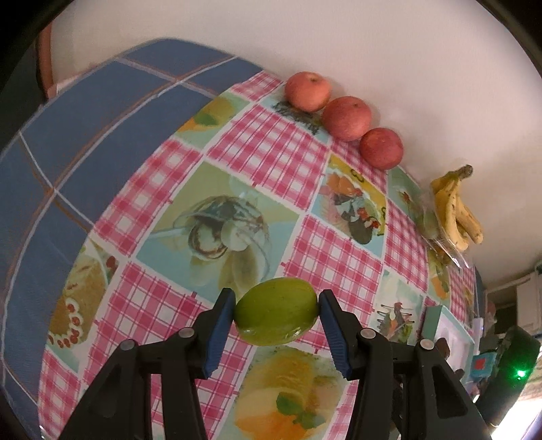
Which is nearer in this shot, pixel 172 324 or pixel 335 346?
pixel 335 346

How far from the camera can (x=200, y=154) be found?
0.624 feet

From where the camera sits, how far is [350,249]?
0.739ft

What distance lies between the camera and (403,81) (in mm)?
230

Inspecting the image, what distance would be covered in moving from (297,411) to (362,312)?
128 mm

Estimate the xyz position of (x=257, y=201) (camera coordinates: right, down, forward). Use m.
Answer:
(-0.016, -0.035, 0.198)

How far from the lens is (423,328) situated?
9.30 inches

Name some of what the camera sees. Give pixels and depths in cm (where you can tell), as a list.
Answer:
- green light [519, 374]
- blue checked cloth [78, 142]
- patterned tablecloth [237, 176]: 19.8 cm
- green fruit [276, 310]: 10.3 cm

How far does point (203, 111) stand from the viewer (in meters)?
0.209

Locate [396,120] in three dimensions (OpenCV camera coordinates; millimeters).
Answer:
(232, -223, 298)

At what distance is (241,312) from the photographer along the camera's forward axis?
0.109m

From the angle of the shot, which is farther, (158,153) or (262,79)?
(262,79)

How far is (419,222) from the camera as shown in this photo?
306 mm

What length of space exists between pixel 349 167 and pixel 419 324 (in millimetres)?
264

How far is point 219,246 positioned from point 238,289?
0.130 feet

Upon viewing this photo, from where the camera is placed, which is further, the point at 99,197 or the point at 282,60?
the point at 282,60

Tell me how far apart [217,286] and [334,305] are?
0.326 ft

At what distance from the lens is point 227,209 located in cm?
18.4
